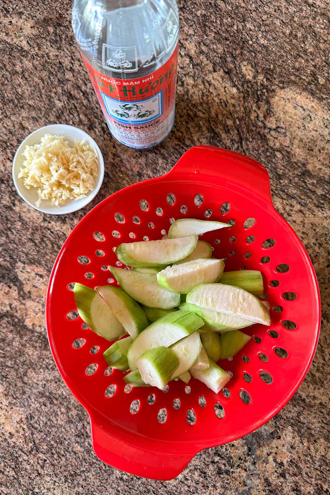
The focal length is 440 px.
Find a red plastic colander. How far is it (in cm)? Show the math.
Pixel: (253, 368)
Edge pixels: (140, 475), (234, 153)
Span in the image = sqrt((234 - 140)**2 + (475 - 153)**2) = 335 px
Real span ~ 32.1 cm
Depth = focal length * real span / span in the image = 440 * 32.1 / 335 = 42.2 cm
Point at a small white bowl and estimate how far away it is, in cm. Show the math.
Pixel: (32, 192)
Edge pixels: (47, 212), (63, 123)
Span in the image = sqrt((63 - 47)**2 + (212 - 123)**2) = 90 px
Real span ~ 9.6 cm
Depth = focal length * real span / span in the image = 440 * 9.6 / 90 = 46.9 cm
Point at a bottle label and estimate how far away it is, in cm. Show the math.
Pixel: (138, 104)
Edge pixels: (98, 101), (174, 106)
Span in the image = sqrt((174 - 98)**2 + (106 - 101)**2) = 76 px
Real span ~ 6.6 cm
Depth = focal length * real span / span in the image = 440 * 6.6 / 76 = 38.2 cm
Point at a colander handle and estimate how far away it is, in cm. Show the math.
Pixel: (223, 170)
Edge pixels: (179, 160), (268, 180)
Span in the image = sqrt((268 - 179)**2 + (180 - 160)**2) = 91 px
Real span ~ 8.2 cm
Depth = focal length * real span / span in the image = 440 * 8.2 / 91 = 39.6 cm
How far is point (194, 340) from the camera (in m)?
0.408
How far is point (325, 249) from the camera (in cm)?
47.2
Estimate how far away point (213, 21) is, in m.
0.475
